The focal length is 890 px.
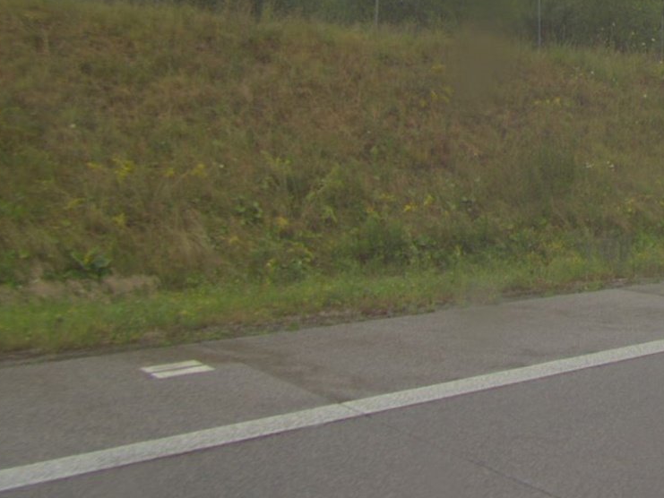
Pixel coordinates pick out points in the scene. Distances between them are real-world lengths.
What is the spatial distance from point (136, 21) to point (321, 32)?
3.64 m

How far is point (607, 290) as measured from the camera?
9.60 metres

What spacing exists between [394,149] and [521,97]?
15.2 ft

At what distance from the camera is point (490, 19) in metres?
23.7

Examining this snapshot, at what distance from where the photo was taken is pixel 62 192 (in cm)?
1243

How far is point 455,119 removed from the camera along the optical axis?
687 inches

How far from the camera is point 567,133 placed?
1862cm

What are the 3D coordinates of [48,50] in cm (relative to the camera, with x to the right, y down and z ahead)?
(-438, -306, 1510)

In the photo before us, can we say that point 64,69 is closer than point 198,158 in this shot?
No

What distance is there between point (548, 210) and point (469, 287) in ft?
19.8

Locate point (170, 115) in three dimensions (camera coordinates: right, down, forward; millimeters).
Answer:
(-2427, -2010, 14500)

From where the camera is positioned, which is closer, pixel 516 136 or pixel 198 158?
pixel 198 158

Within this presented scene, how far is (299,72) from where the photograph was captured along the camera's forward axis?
1689cm

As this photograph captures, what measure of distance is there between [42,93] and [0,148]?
5.33 ft

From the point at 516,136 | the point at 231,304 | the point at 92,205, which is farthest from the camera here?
the point at 516,136

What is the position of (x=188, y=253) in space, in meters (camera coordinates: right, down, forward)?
(-1.76, 0.03, 12.07)

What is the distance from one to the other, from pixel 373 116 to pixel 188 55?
11.1ft

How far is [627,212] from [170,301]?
9386 mm

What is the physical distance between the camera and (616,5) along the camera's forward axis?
85.7 feet

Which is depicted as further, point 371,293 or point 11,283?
point 11,283

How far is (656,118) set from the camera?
20.5 metres

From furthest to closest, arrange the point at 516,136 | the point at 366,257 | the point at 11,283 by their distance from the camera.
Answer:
the point at 516,136
the point at 366,257
the point at 11,283

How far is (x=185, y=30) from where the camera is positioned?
55.3 feet
